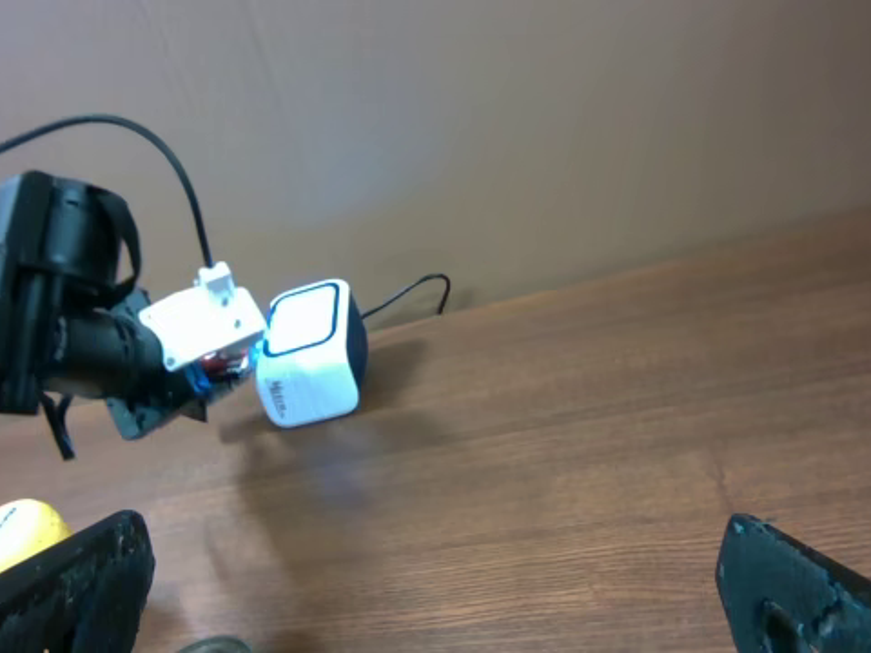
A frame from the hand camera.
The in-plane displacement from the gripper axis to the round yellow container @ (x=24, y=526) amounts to 24.0 cm to the left and 17.7 cm down.
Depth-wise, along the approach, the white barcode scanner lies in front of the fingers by 37.7 cm.
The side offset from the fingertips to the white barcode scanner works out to 10.6 cm to the left.
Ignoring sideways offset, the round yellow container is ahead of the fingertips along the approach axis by 18.6 cm.
